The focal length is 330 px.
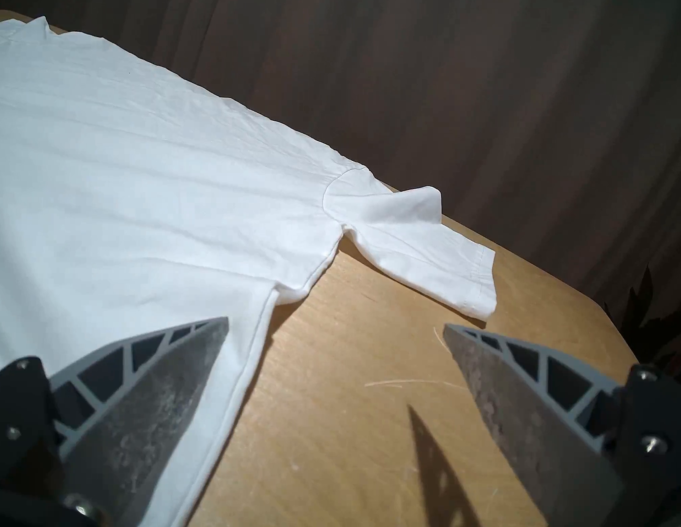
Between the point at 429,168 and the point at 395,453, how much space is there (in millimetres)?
923

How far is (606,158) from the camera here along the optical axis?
0.79m

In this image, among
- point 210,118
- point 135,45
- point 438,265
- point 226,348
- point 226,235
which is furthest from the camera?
point 135,45

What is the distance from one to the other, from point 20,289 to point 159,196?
9.6 centimetres

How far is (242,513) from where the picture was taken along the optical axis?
86 millimetres

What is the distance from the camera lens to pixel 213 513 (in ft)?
0.27

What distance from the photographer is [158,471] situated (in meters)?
0.08

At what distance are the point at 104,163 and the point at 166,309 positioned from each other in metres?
0.12

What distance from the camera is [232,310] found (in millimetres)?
142

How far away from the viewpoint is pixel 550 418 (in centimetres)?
6.6

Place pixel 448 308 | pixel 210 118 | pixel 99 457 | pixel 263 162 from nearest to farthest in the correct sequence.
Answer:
1. pixel 99 457
2. pixel 448 308
3. pixel 263 162
4. pixel 210 118

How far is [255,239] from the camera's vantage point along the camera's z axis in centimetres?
18.9

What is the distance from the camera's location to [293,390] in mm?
128

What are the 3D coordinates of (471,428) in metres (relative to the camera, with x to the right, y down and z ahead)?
(0.060, 0.077, 0.150)

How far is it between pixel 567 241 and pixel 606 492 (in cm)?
107.5

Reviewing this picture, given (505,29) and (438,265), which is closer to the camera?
(438,265)

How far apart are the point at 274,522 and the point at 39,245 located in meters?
0.14

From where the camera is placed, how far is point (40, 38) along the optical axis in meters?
0.32

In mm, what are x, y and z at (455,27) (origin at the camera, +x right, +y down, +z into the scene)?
(307, -618, 766)

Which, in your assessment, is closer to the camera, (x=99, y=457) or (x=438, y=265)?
(x=99, y=457)

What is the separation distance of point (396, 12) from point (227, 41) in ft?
1.68

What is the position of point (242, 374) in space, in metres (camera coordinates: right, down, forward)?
(-0.036, 0.041, 0.121)

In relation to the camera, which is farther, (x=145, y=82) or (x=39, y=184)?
(x=145, y=82)
